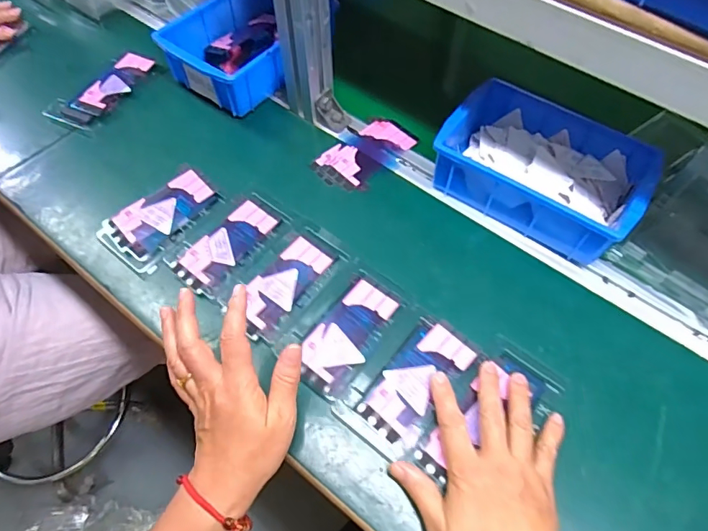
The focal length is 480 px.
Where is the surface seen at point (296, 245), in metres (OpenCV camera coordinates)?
(-0.059, -0.020, 0.483)

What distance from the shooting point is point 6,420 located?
0.60 meters

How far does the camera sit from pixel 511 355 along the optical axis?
0.43 metres

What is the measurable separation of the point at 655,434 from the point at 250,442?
33.2 centimetres

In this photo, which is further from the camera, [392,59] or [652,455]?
[392,59]

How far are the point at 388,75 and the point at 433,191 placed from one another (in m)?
0.37

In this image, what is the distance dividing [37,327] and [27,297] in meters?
0.05

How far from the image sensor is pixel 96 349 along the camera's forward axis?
2.070ft

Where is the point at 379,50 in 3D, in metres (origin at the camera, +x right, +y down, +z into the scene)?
(0.042, -0.353, 0.780)

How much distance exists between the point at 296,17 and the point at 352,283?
0.27 m

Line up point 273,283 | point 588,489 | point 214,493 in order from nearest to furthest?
point 214,493 → point 588,489 → point 273,283

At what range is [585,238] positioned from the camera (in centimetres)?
45.3

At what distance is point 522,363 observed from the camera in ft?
1.40

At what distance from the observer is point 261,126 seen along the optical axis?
1.899ft

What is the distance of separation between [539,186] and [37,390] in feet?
2.16

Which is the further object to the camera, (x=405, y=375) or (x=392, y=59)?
(x=392, y=59)

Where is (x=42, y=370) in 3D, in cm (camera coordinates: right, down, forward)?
(-39.8, 13.5, 60.8)

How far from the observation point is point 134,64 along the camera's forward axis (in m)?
0.62

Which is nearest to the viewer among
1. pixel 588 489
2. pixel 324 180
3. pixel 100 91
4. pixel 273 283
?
pixel 588 489

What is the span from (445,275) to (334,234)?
0.12 metres

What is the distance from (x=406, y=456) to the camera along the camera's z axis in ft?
1.26

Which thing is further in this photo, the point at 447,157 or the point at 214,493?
the point at 447,157

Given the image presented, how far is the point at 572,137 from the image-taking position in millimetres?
522
